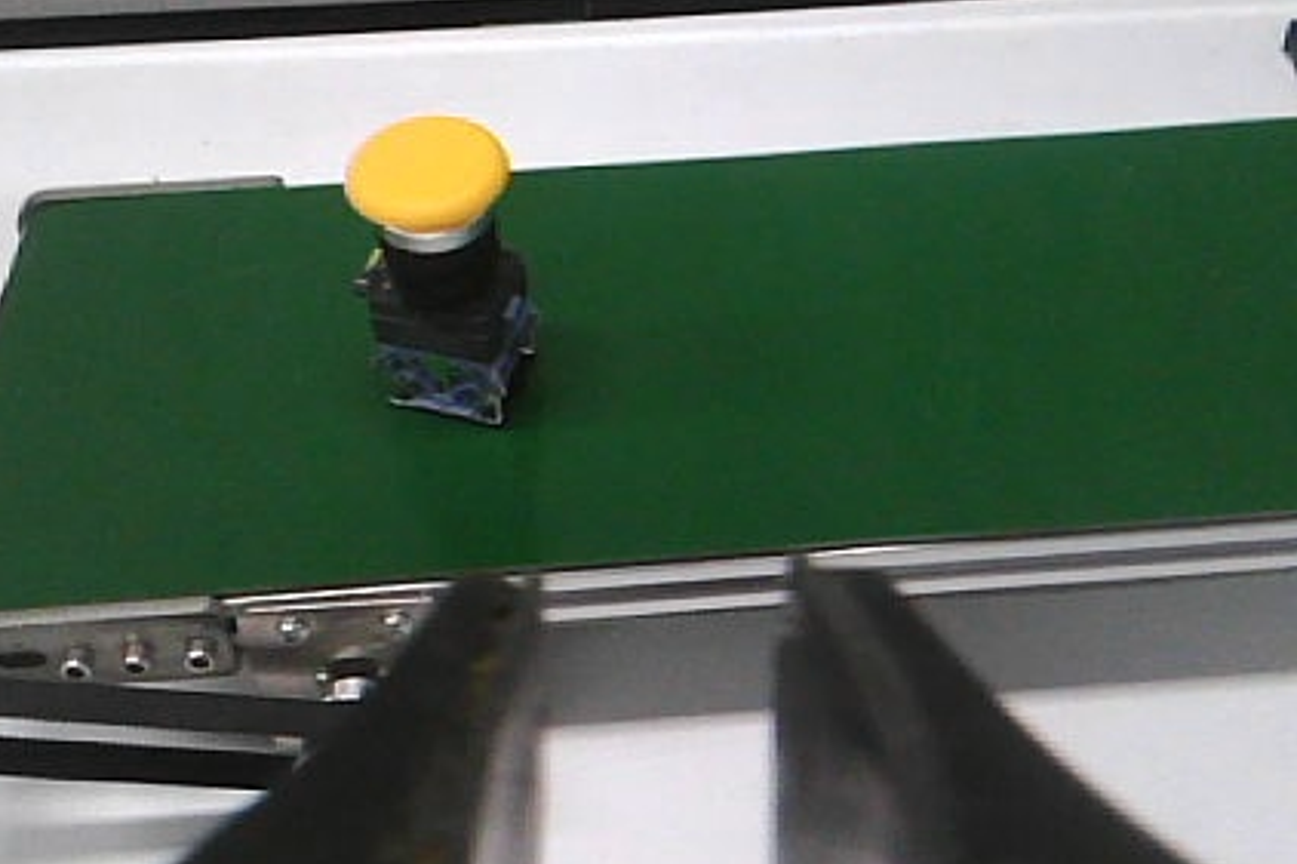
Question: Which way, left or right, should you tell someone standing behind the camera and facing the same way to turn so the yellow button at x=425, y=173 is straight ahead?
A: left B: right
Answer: A

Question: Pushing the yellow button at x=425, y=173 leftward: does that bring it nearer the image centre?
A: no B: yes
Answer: A

